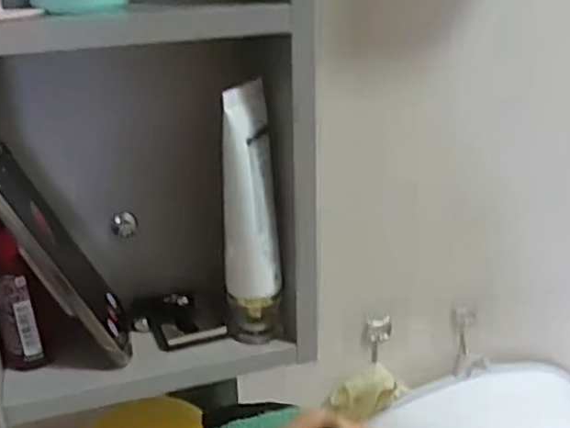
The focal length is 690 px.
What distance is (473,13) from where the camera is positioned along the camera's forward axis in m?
0.59

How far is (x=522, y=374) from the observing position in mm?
711

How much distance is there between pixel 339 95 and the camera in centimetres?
57.9

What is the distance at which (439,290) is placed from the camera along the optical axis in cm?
66.3

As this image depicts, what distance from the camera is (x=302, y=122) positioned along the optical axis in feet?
1.40

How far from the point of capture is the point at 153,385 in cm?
46.4

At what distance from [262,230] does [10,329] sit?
0.589ft

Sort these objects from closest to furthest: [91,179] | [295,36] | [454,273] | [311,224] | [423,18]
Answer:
1. [295,36]
2. [311,224]
3. [91,179]
4. [423,18]
5. [454,273]

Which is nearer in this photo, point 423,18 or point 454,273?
point 423,18

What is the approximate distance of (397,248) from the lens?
25.19 inches

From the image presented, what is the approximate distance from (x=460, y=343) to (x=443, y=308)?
0.147 feet

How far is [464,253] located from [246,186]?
302mm

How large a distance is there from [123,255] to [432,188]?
0.947 feet

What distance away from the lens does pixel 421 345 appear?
673mm

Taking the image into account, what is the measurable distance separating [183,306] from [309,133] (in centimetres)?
16.2

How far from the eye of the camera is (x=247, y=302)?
48.6cm

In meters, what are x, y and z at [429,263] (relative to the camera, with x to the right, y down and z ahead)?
(0.134, 0.046, 0.651)

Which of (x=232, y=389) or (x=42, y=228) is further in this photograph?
(x=232, y=389)

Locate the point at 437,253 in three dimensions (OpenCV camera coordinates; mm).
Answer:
(142, 36, 651)

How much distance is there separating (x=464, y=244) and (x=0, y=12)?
0.46 metres

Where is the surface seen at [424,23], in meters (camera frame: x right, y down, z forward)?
(0.115, -0.157, 0.575)

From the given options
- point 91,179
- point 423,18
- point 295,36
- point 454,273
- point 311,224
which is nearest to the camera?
point 295,36

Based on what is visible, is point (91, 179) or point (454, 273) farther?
point (454, 273)
